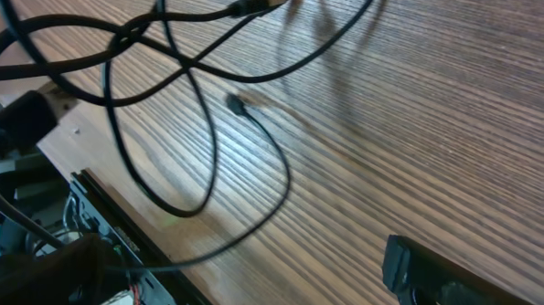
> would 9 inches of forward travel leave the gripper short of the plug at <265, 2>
no
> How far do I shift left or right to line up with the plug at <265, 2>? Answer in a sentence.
The lateral shift required before the jaws line up with the plug at <265, 2> is 0.4 inches right.
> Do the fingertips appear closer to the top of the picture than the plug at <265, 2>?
No.
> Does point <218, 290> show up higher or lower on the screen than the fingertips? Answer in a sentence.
Point <218, 290> is lower in the photo.
